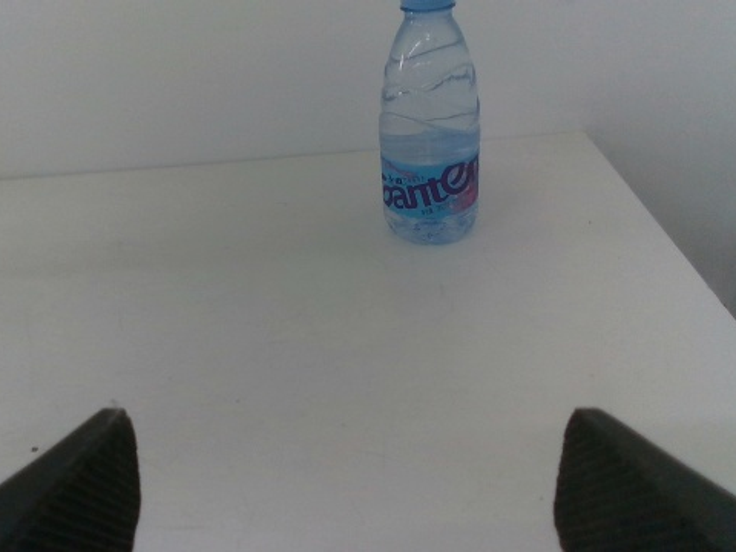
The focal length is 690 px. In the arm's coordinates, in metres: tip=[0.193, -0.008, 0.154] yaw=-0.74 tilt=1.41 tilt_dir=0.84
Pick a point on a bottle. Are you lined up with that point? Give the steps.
Bottle: pixel (428, 120)
Going straight down, the gripper lands: below the image
Offset right in the image ≈ 0.063 m
Offset up in the image ≈ 0.331 m
Image right, in the arm's axes = (cos(yaw), sin(yaw)) = (cos(-0.74), sin(-0.74)) = (0.738, -0.674)
Image up, in the arm's axes = (-sin(yaw), cos(yaw)) = (0.674, 0.738)
Move = offset right * image right + offset up * image up = 0.063 * (0.738, -0.674) + 0.331 * (0.674, 0.738) = (0.270, 0.202) m
Target = tip + move = (0.193, -0.008) + (0.270, 0.202) = (0.463, 0.194) m
Length of the move = sqrt(0.270^2 + 0.202^2) = 0.337 m
Lined up (within 0.02 m)? 0.337 >= 0.02, so no
